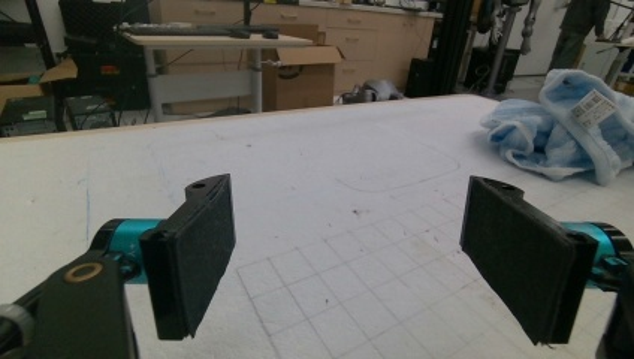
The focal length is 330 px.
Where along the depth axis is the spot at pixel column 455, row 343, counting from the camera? 14.9 centimeters.
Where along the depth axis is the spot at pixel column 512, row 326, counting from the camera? 15.9 centimeters.
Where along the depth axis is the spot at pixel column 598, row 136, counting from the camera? 31.1 centimeters.
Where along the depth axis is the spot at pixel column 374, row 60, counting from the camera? 266.4 centimeters.
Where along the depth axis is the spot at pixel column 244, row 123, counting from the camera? 40.7 centimeters.
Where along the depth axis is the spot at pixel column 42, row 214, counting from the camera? 21.5 centimeters.
